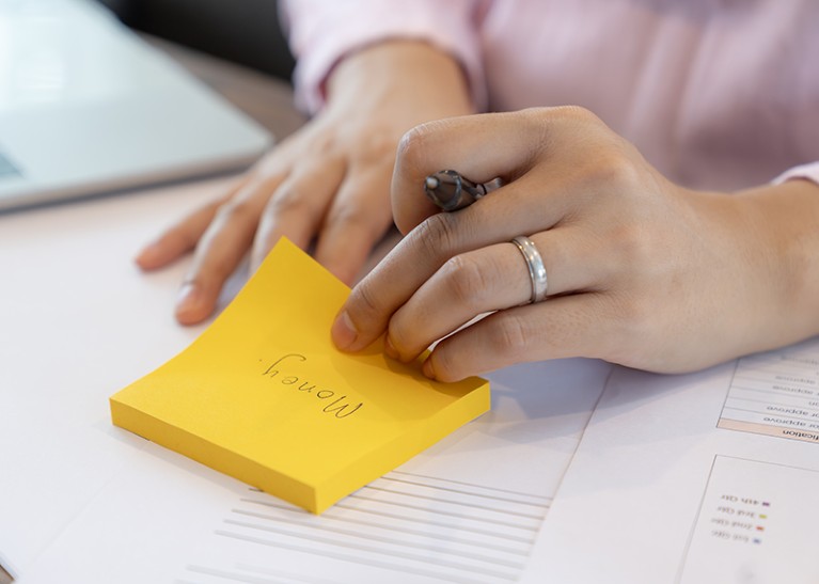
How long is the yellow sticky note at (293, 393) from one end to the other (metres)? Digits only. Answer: 0.101
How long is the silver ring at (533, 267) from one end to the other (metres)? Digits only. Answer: 0.018
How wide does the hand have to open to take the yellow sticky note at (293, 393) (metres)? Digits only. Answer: 0.067
